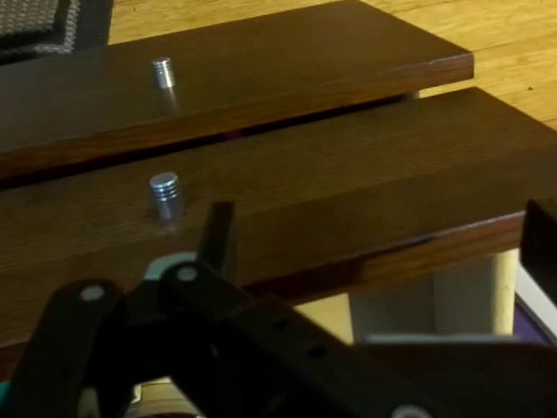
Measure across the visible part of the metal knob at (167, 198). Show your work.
Actual span ≈ 2.0 cm
Edges: (161, 173), (173, 217)
Span in the image = √((173 - 161)² + (217 - 173)²) = 46 px
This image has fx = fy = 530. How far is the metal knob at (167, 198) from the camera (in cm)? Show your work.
Distance from the camera = focal length · actual span / span in the image = 530 · 2.0 / 46 = 23.0 cm
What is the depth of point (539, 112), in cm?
153.5
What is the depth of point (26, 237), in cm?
23.0
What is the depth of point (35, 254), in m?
0.216
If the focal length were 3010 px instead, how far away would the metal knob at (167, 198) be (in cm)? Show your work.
Distance from the camera = focal length · actual span / span in the image = 3010 · 2.0 / 46 = 130.9 cm
